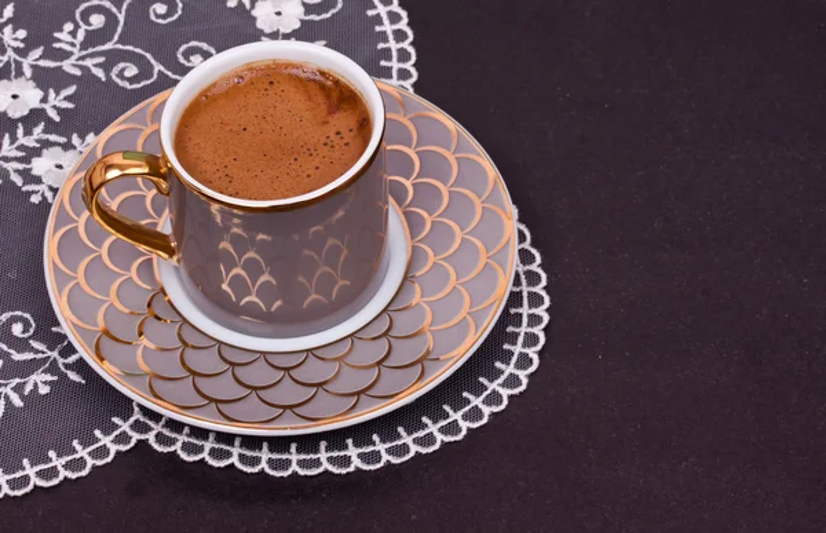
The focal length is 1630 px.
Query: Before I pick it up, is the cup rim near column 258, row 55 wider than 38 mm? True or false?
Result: true
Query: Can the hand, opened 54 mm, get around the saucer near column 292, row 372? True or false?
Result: false
